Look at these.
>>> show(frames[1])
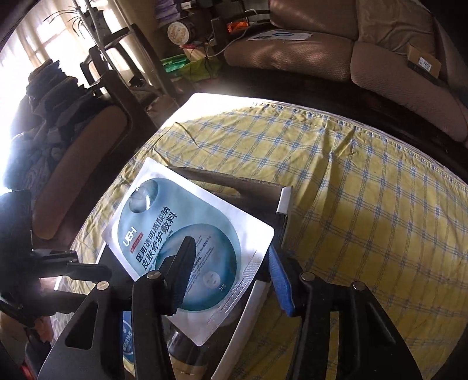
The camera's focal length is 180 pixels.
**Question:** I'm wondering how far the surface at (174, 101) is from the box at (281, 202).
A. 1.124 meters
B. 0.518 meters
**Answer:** A

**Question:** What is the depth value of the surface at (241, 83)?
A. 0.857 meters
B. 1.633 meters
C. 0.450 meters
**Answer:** A

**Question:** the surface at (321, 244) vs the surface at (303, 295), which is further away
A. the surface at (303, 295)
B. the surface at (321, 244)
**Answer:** B

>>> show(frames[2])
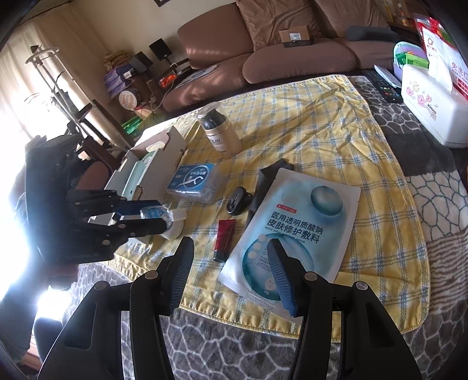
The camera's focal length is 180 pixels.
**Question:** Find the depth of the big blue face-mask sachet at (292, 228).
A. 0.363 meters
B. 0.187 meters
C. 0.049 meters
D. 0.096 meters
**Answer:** B

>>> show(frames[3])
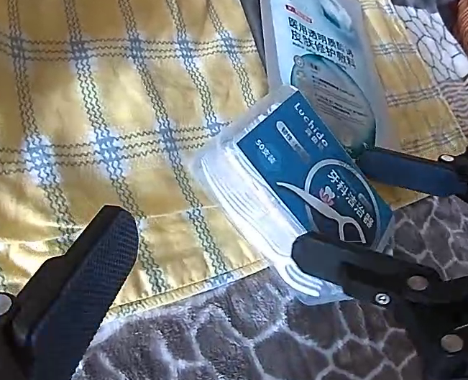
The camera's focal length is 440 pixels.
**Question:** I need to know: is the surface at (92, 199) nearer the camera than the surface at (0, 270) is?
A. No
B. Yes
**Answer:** A

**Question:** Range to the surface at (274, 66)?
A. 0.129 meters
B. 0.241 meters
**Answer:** B

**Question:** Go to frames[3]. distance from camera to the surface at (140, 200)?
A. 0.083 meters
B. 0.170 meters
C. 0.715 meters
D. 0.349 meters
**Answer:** B

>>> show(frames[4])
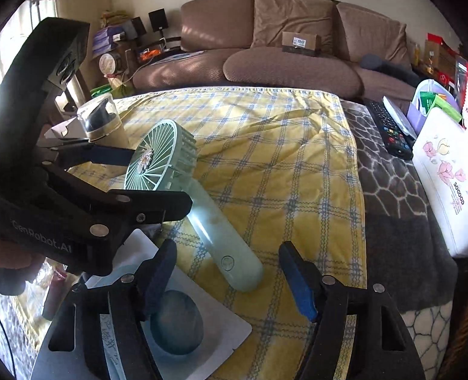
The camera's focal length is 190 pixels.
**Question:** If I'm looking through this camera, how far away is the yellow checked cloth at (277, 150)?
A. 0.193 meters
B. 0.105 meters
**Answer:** A

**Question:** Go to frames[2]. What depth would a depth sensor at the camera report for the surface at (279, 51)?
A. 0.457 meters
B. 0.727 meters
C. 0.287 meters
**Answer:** B

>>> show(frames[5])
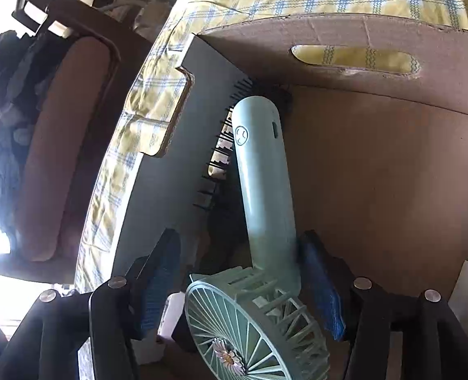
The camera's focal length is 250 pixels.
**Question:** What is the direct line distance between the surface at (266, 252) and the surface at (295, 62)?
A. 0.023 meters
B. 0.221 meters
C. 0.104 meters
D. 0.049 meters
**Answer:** C

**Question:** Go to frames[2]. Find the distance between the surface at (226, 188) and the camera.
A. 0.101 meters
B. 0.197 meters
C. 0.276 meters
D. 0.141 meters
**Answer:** C

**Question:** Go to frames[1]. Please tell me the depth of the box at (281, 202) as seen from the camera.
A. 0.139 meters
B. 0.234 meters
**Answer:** A

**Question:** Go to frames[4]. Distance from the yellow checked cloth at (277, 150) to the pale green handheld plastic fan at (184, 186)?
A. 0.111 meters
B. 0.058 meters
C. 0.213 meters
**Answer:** A

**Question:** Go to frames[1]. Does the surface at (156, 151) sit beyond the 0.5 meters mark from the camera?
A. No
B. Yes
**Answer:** A

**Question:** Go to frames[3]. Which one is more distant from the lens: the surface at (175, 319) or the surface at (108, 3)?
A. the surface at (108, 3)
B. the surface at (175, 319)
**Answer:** A

